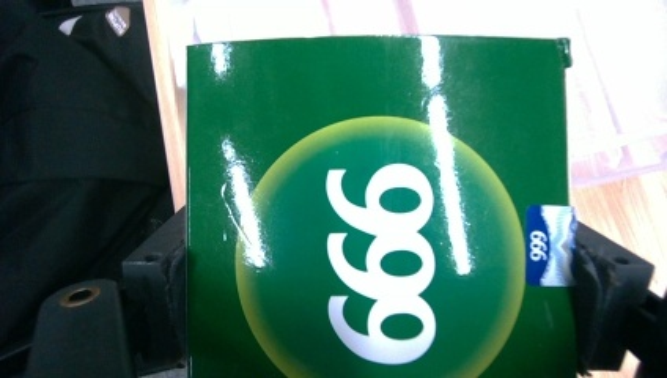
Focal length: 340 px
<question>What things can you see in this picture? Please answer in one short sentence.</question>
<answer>I can see a green box with a blue and silver sticker, black gripper parts on both sides, some dark fabric and a pale see-through item.</answer>
<question>Need depth of the point at (584, 76) from the camera. Use inches. Just the number.</question>
<answer>14.1</answer>
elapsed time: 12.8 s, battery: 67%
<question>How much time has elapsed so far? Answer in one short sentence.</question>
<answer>The elapsed time is 12.8 s.</answer>
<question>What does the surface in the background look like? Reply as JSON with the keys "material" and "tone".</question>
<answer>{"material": "wood-like", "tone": "light"}</answer>
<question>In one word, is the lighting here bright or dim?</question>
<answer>Bright</answer>
